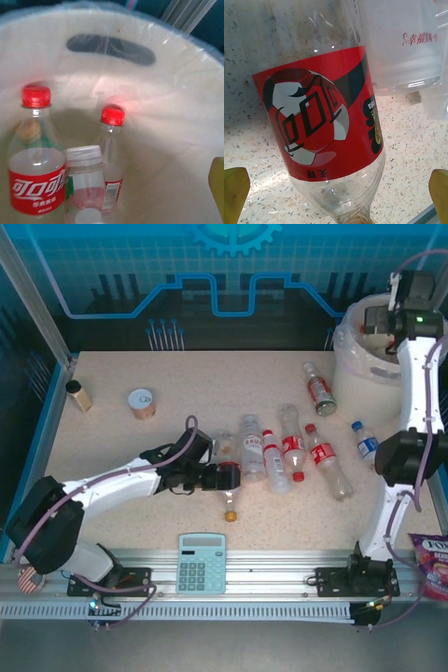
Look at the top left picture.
do i go right to grab the cola bottle seen at (36, 176)? no
which way in the cam pic up or down so the jaws face the cola bottle seen at (36, 176) down
What is the forward (approach-axis) distance from the jaw tips to the cola bottle seen at (36, 176)? Report lengths in mm. 97
